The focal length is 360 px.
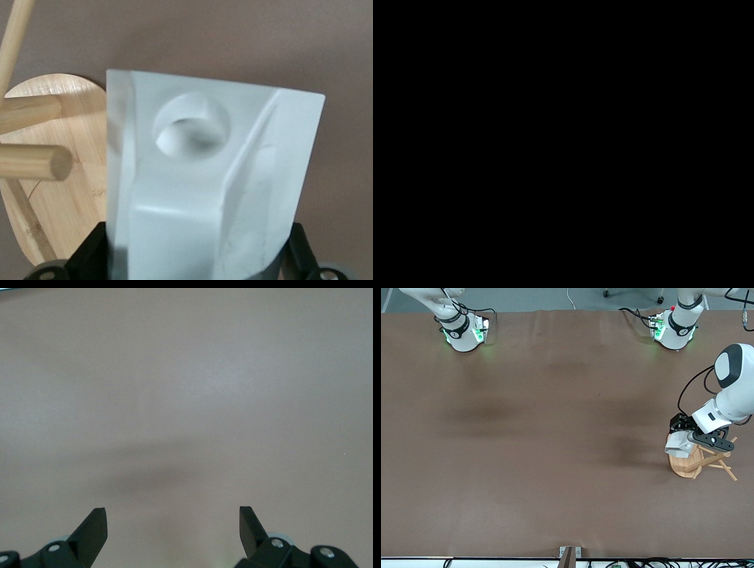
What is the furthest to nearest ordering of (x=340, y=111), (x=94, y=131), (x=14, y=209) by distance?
(x=340, y=111), (x=94, y=131), (x=14, y=209)

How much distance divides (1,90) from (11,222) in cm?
19.6

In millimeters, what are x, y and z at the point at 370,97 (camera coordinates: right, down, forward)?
(214, -49, 392)

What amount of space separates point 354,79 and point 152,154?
33.7 cm

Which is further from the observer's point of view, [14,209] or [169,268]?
[14,209]

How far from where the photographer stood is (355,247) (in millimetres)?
418

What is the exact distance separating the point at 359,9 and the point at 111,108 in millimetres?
346

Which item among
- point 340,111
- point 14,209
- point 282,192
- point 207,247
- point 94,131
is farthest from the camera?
point 340,111

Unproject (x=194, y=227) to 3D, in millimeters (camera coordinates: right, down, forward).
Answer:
(3, 29, 121)

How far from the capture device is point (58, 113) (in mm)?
356

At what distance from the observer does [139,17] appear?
363 millimetres

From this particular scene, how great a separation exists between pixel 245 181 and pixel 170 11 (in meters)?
0.275

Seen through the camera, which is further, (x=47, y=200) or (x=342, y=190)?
(x=342, y=190)

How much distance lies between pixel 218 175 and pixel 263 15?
29.4 centimetres

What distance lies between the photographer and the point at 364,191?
40.8cm

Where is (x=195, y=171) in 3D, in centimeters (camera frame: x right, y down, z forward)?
(0.3, 1.1, 12.7)

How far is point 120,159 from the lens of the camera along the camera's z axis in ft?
0.496

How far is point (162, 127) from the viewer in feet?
0.442

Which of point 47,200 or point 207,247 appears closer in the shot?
point 207,247

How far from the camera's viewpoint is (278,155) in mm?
141

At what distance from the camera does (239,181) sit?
13.2 cm

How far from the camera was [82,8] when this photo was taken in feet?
1.176
